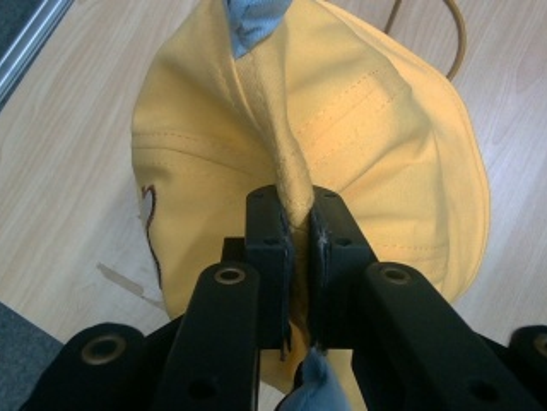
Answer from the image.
**Question:** Depth ordering question: the surface at (405, 151) in front of the surface at (147, 307) relative to the camera? Return a boolean.
**Answer:** True

**Question:** The surface at (520, 52) or the surface at (310, 305): which one is nearer the camera?
**Answer:** The surface at (310, 305)

**Question:** Between the wooden table near (40, 180) and the surface at (99, 26), what's the distance? In millimeters, please.
**Answer:** 184 millimeters

